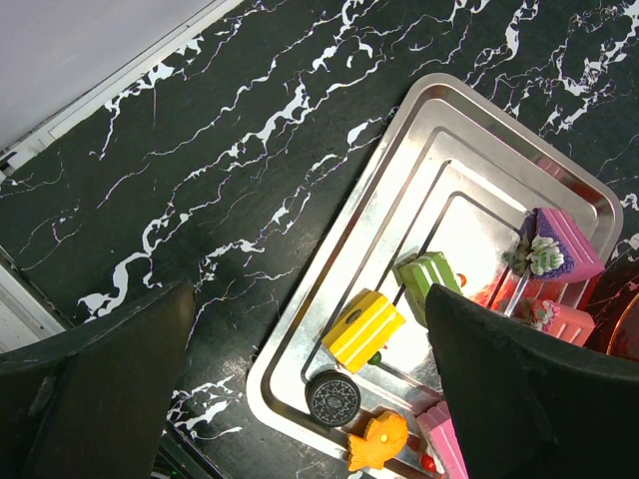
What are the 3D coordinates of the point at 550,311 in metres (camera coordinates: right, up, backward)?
(0.213, -0.062, -0.346)

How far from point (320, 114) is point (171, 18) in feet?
0.48

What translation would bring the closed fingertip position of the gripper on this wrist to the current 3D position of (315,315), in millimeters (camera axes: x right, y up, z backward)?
(4, -45, -192)

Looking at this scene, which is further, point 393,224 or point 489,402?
point 393,224

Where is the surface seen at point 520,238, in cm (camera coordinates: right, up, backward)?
(20.3, 0.4, -37.9)

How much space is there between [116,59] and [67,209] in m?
0.13

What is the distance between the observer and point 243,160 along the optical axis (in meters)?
0.33

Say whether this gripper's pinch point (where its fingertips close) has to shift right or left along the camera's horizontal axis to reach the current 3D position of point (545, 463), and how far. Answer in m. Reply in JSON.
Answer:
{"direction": "right", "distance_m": 0.046}

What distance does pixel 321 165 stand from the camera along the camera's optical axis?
0.34 m

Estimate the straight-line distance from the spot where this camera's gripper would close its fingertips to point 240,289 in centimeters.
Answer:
19.2

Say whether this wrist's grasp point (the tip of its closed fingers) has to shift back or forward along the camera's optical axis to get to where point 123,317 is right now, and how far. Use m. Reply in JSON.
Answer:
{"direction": "back", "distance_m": 0.045}

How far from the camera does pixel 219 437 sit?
1.071 ft

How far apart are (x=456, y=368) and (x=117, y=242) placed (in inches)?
11.18

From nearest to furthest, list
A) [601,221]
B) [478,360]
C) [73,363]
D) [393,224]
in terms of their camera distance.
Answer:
[73,363] → [478,360] → [393,224] → [601,221]

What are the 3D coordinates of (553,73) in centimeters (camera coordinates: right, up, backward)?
(24.2, 16.9, -38.7)

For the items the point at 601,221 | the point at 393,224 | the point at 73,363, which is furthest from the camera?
the point at 601,221

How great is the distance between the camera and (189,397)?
323 mm

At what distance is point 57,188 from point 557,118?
46.2cm

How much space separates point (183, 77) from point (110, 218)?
131 millimetres

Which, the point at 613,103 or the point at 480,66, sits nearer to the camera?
the point at 480,66

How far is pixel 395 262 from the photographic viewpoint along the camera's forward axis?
1.165 ft

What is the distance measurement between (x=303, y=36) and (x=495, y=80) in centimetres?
19.0

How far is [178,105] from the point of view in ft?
1.06

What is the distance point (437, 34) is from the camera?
14.38 inches

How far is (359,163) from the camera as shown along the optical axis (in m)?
0.35

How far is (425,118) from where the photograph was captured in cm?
36.2

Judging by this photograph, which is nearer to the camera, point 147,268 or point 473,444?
point 473,444
